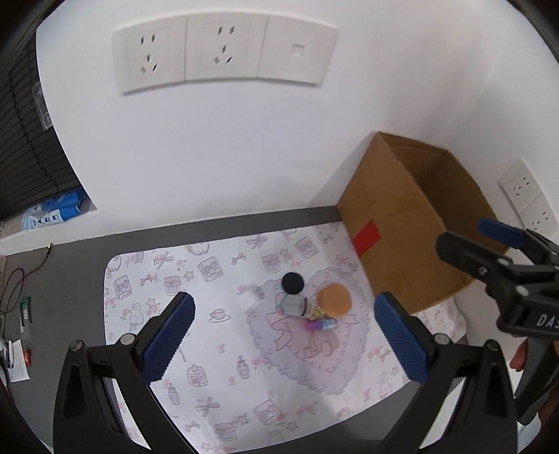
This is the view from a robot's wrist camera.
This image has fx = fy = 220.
Measured from the camera, the closer of point (411, 183) and point (240, 171) is point (411, 183).
A string stretched from point (411, 183) to point (240, 171) would measure 25.8 centimeters.
Between point (393, 127) and point (275, 237), the one more in the foreground is point (393, 127).
Point (360, 332) appears at a camera distance of 34.2 centimeters.
Point (332, 301) lies at roughly 35.2 centimeters from the camera.
The camera sees point (278, 301) at a depth of 34.9 centimeters.
Going straight from point (360, 332) to point (278, 301) covers 16.0 centimeters.
